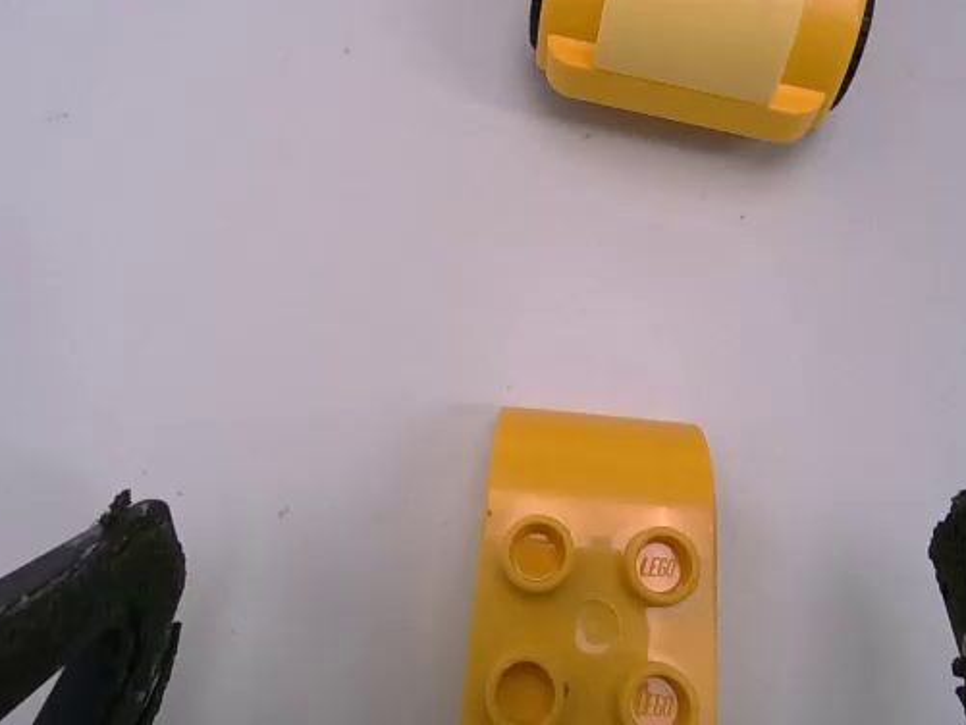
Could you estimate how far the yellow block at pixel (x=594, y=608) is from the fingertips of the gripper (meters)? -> I estimate 0.010 m.
